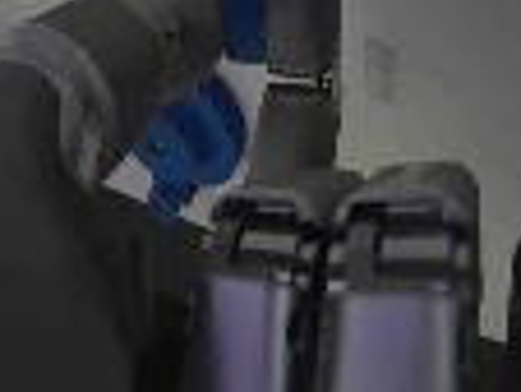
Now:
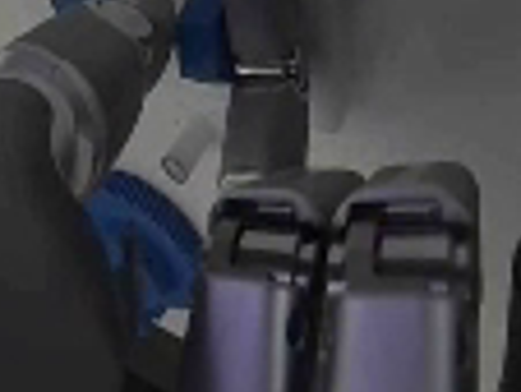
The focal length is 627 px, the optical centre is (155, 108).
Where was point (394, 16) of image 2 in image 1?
out of view
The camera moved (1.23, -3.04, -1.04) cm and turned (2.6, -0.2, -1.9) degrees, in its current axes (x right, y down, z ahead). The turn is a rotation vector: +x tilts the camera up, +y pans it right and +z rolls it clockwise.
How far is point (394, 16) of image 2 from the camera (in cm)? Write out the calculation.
Same point in image 1: out of view, so can't triangulate
Depth ≈ 13.2 cm
